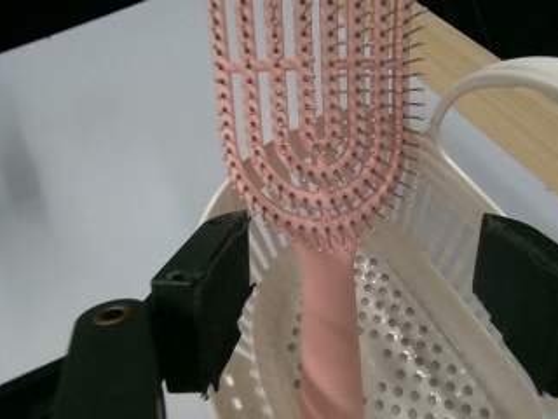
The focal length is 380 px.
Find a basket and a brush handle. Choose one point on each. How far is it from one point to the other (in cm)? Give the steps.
Basket: pixel (442, 370), depth ≈ 19.6 cm
Brush handle: pixel (332, 398), depth ≈ 15.1 cm
Difference across the image ≈ 5.8 cm
Depth difference = 19.6 - 15.1 = 4.5 cm
Straight-line distance = sqrt(difference across the image^2 + depth difference^2) = sqrt(5.8^2 + 4.5^2) = 7.3 cm
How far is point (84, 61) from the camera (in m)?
0.359
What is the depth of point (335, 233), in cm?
13.9
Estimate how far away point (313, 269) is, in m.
0.142
